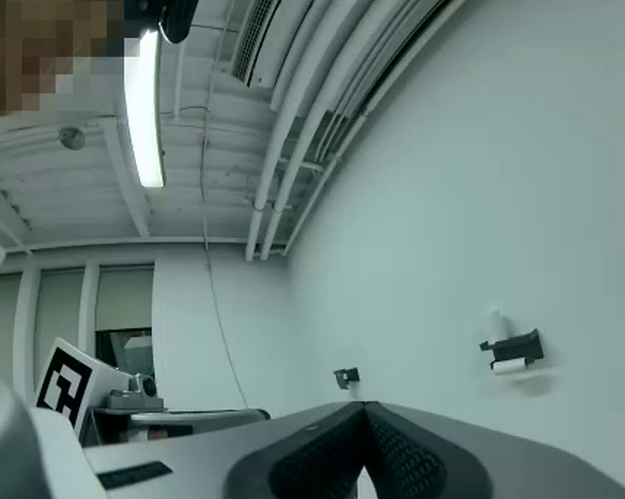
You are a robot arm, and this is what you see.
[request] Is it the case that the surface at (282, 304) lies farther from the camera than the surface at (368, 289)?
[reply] Yes.
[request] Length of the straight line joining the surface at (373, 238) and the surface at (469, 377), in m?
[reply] 0.91
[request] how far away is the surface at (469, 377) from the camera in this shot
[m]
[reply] 0.60
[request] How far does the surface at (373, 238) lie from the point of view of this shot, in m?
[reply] 1.28
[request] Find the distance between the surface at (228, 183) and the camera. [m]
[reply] 2.30
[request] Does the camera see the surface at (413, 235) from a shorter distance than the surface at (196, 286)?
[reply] Yes.
